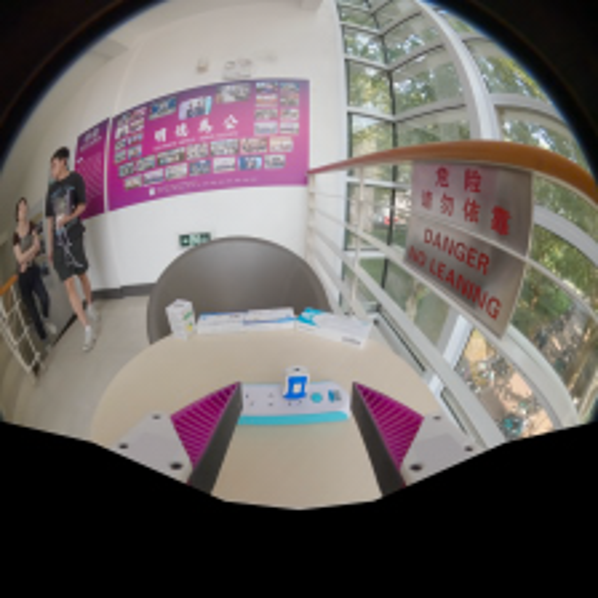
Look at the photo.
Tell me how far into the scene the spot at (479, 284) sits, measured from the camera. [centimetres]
36.2 centimetres.
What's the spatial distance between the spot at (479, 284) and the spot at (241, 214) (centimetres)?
210.2 centimetres.
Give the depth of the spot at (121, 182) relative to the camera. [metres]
1.655 metres.
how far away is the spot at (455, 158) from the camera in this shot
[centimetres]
34.6 centimetres.
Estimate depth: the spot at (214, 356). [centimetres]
42.2 centimetres.
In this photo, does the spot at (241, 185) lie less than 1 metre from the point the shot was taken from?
Nope.
